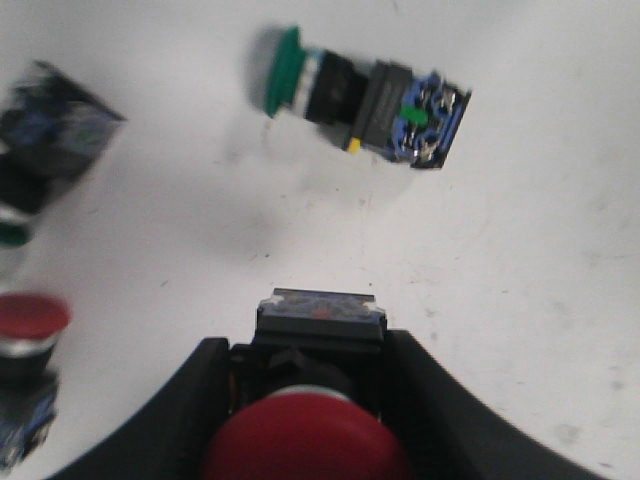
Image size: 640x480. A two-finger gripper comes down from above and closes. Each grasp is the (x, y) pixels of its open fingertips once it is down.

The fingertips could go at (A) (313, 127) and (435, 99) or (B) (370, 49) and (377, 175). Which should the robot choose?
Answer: B

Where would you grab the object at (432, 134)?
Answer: [[340, 177], [385, 42]]

